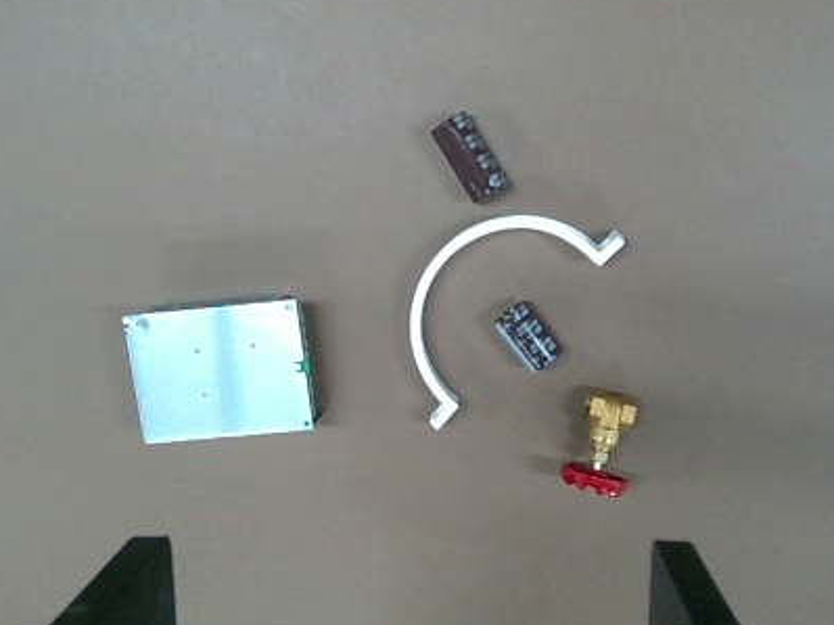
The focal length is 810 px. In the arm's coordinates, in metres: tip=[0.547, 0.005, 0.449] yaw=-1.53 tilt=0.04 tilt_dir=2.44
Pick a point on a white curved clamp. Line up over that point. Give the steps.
White curved clamp: at (519, 222)
Going straight down, the gripper lands at: (463, 291)
Error right in the picture ≈ 0.042 m
Error up in the picture ≈ 0.052 m
Picture right, in the arm's axes = (cos(yaw), sin(yaw)) = (cos(-1.53), sin(-1.53)) = (0.041, -0.999)
Picture up, in the arm's axes = (-sin(yaw), cos(yaw)) = (0.999, 0.041)
Move = error right · picture right + error up · picture up = 0.042 · (0.041, -0.999) + 0.052 · (0.999, 0.041) = (0.054, -0.040) m
New position = tip + move = (0.547, 0.005) + (0.054, -0.040) = (0.601, -0.035) m
Distance to move = √(0.054² + (-0.040)²) = 0.067 m
Lined up already (within 0.02 m)? 0.067 ≥ 0.02, so no
